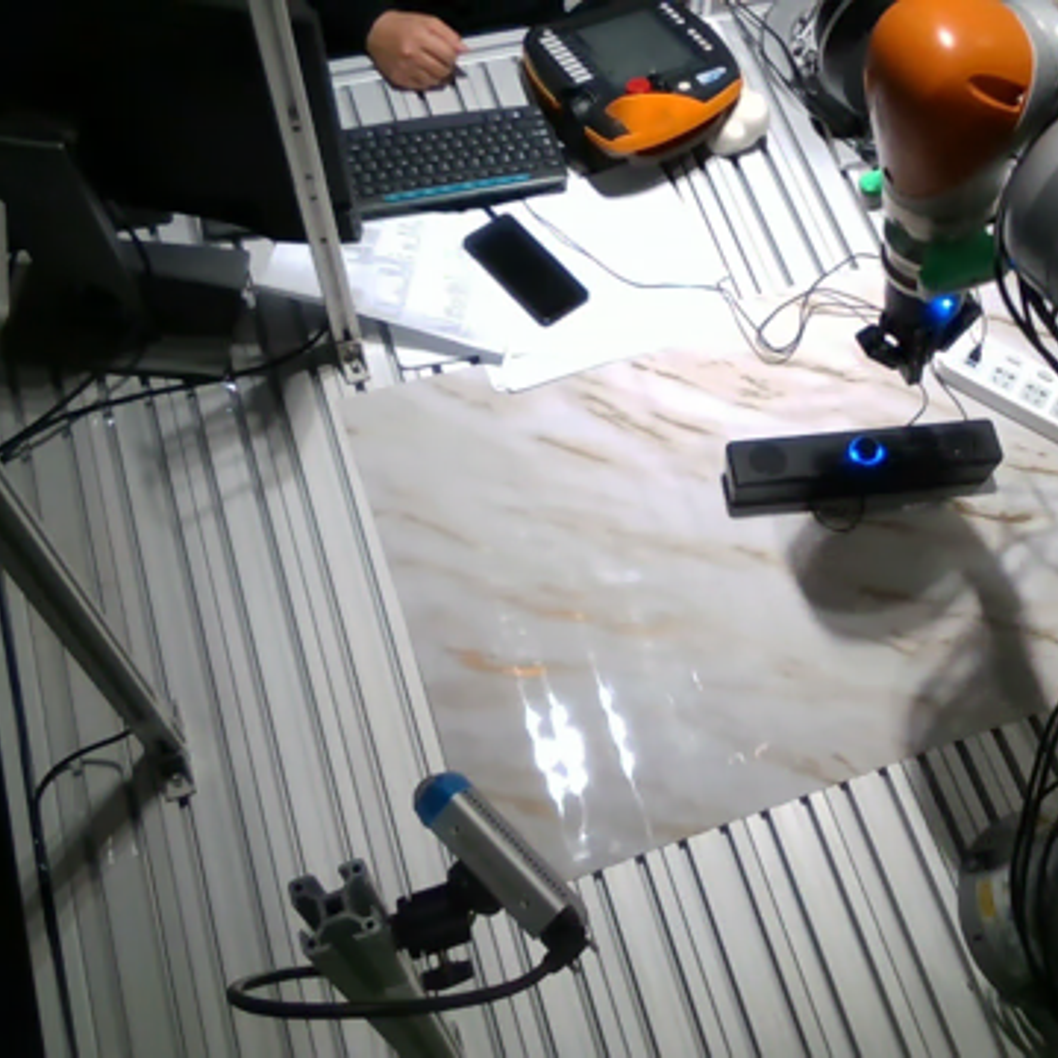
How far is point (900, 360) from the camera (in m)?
1.295
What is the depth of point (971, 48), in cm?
95.4
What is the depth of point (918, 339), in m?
1.268
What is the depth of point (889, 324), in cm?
124.6
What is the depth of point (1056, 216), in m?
0.873
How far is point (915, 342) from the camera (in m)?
1.270
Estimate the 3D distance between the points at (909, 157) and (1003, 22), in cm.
11.7
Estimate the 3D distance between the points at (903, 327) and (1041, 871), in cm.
50.9
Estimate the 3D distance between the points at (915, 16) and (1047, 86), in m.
0.120
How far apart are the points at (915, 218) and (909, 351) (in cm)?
20.4
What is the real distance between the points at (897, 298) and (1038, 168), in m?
0.332
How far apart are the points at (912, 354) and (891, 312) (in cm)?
6.9
